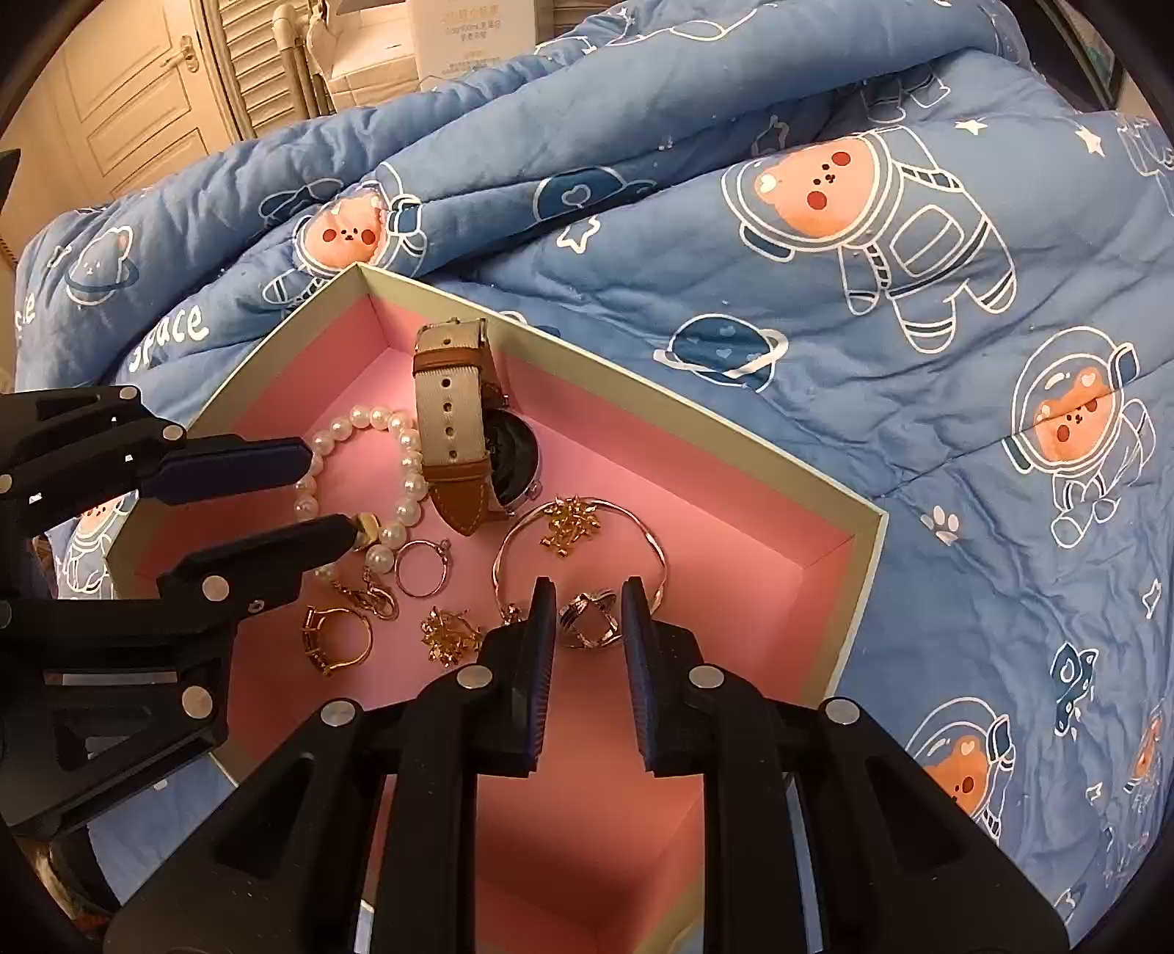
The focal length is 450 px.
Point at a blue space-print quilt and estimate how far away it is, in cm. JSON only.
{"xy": [841, 223], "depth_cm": 11.6}
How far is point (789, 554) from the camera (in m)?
0.141
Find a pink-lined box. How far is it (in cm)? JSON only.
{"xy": [588, 853], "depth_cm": 10.0}
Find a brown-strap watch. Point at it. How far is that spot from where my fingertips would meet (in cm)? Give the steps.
Where the fingertips would meet: at (589, 597), depth ≈ 12.9 cm
Brown-strap watch: at (454, 372), depth ≈ 10.5 cm
Ahead = object depth - fingertip depth = 10.5 - 12.9 = -2.4 cm
Right of the fingertips ≈ -3.3 cm
Down from the fingertips ≈ -6.1 cm
Distance = √(ahead² + right² + down²) = √((-2.4)² + (-3.3)² + (-6.1)²) = 7.3 cm
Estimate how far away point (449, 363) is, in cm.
10.4
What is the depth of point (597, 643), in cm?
13.1
